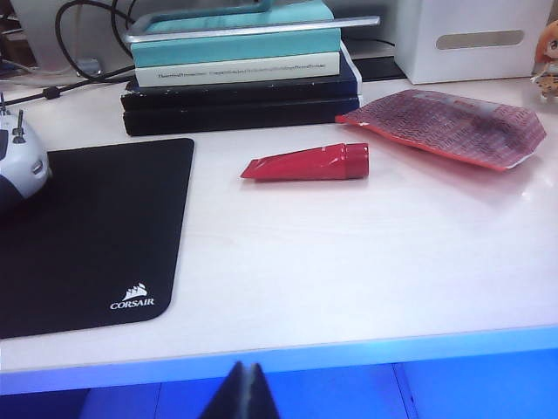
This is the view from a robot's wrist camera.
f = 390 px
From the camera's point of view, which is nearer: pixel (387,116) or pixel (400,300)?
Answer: Pixel (400,300)
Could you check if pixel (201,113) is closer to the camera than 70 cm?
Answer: Yes
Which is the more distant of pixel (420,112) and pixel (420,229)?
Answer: Pixel (420,112)
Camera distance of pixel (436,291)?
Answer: 27.3 cm
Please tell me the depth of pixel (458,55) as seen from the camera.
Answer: 56.0 cm
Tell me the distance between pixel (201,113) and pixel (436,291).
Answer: 35.0 cm
